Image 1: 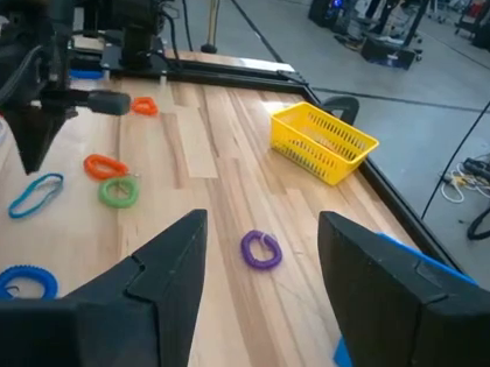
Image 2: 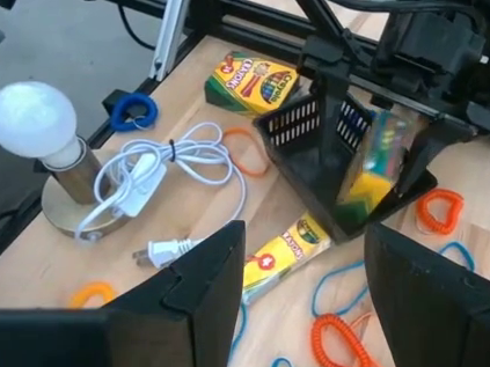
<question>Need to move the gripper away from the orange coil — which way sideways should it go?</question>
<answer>left</answer>
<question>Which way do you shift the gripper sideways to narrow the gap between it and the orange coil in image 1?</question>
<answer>left</answer>
